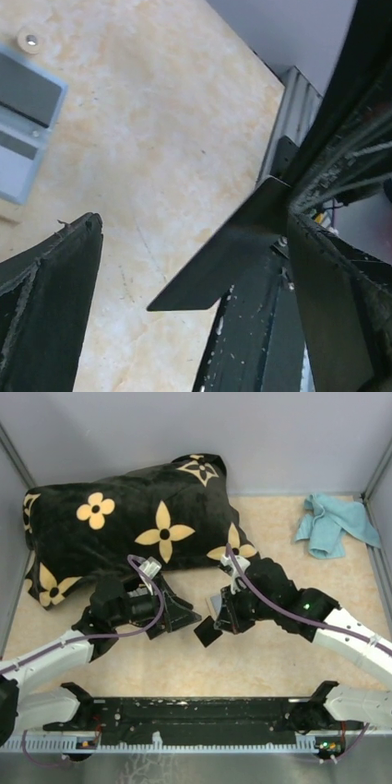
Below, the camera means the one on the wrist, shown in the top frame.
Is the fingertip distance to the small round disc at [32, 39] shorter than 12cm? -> no
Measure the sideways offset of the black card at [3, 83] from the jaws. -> For the black card at [3, 83]: 15.7cm to the left.
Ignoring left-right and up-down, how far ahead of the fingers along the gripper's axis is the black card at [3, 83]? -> Close to 18.4cm.
